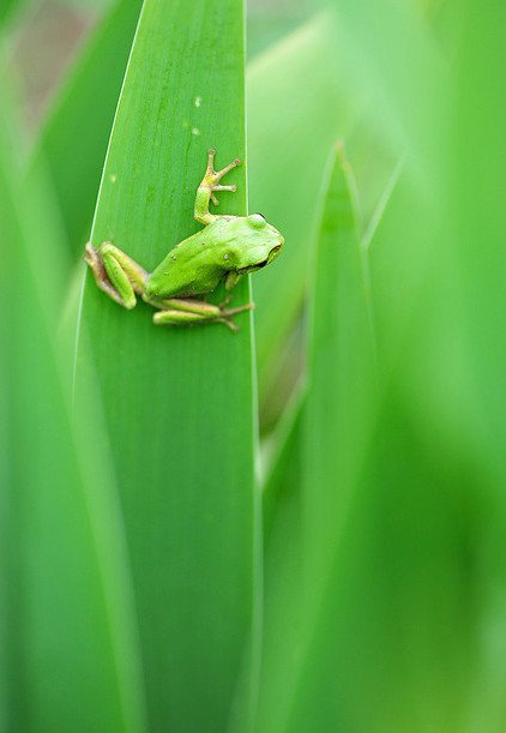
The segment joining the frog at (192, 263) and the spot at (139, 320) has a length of 2.8 centimeters.
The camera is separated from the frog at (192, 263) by 29.6 centimeters.
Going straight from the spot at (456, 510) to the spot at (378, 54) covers 8.3 centimeters.
